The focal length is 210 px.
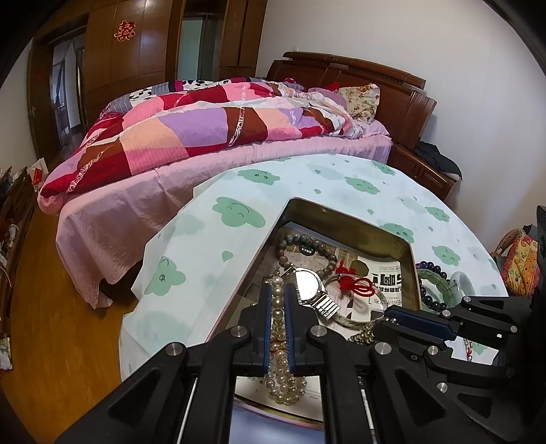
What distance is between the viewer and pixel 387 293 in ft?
0.638

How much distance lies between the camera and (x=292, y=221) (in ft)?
0.804

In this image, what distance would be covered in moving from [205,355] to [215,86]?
3.812ft

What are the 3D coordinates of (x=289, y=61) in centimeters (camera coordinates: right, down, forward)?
(17.6, -208.4, 187.1)

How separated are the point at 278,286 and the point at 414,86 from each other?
1891 millimetres

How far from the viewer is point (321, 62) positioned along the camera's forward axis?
5.230ft

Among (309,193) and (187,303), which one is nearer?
(187,303)

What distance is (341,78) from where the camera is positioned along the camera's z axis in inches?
57.49

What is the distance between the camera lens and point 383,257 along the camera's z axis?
0.756ft

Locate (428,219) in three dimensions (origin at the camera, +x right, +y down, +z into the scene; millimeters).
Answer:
(287, -29, 316)

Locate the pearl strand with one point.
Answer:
[278,328]

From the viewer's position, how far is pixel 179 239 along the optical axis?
20.5cm

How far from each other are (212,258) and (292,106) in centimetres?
108.6

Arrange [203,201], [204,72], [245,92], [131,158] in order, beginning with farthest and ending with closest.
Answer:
[204,72]
[245,92]
[131,158]
[203,201]

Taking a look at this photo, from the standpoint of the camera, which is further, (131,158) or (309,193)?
(131,158)

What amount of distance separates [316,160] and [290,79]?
206.3 cm

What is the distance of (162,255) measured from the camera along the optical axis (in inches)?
7.59

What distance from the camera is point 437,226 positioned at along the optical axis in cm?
30.8
